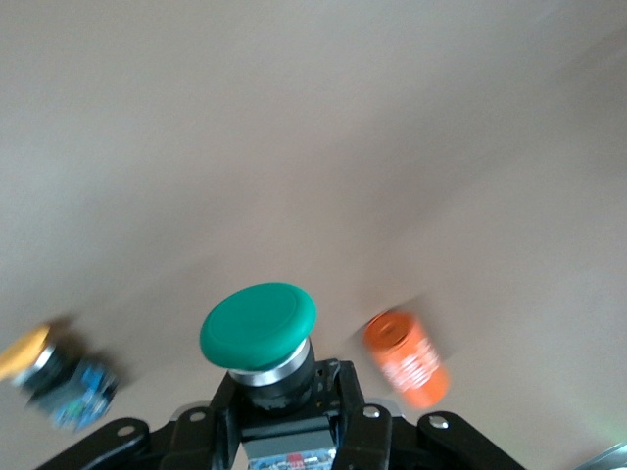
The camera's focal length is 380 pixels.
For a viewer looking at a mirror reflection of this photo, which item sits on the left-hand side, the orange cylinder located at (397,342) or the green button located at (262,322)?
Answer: the orange cylinder
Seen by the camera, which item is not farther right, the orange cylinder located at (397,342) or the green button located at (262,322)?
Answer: the green button
